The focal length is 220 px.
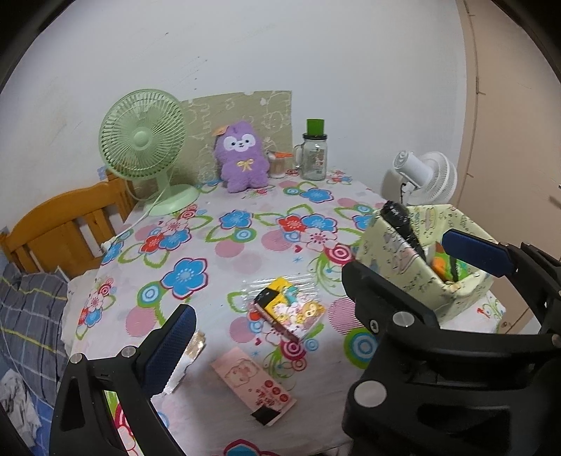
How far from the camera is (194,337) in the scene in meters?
0.22

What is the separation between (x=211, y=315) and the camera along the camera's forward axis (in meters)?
0.26

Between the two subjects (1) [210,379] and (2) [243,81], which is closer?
(1) [210,379]

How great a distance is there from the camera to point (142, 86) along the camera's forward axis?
0.41m

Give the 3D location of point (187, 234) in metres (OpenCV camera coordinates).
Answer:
(-0.197, -0.022, 0.418)

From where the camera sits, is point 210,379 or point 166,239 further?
point 166,239

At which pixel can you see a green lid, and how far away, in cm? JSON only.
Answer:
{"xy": [315, 127], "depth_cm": 54.0}

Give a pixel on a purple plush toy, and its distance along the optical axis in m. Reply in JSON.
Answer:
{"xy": [242, 158], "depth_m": 0.543}

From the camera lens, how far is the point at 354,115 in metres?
0.67

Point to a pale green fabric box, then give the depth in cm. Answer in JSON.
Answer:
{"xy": [421, 267], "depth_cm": 18.5}

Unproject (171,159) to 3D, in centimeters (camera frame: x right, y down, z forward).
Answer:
(-25.8, -20.0, 42.6)

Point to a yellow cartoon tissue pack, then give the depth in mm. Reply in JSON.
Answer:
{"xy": [288, 309], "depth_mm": 239}

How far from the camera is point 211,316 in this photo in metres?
0.26

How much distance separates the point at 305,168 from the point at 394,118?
511 millimetres

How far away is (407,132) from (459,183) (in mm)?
539

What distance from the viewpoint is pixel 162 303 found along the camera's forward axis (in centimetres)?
27.6

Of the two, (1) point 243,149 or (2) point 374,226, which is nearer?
(2) point 374,226

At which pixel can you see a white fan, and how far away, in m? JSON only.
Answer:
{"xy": [424, 179], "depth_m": 0.690}

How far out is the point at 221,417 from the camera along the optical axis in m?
0.16

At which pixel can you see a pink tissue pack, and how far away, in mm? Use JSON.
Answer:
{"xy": [254, 388], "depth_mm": 179}

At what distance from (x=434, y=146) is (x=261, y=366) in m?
1.21

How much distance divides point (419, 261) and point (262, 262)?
0.758ft

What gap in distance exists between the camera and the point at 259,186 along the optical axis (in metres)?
0.58
